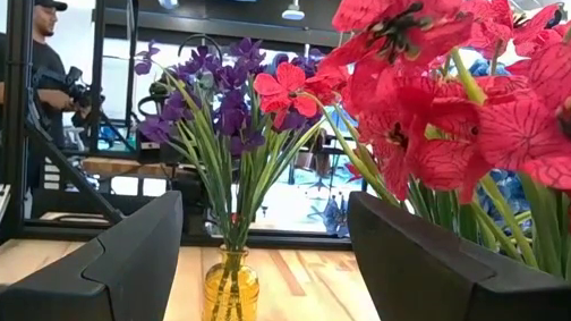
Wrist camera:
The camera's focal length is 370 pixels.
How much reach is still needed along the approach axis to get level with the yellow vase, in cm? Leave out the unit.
23.7
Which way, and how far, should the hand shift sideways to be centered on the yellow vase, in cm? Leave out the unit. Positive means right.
-1.8
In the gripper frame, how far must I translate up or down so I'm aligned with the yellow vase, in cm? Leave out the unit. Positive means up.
-22.8
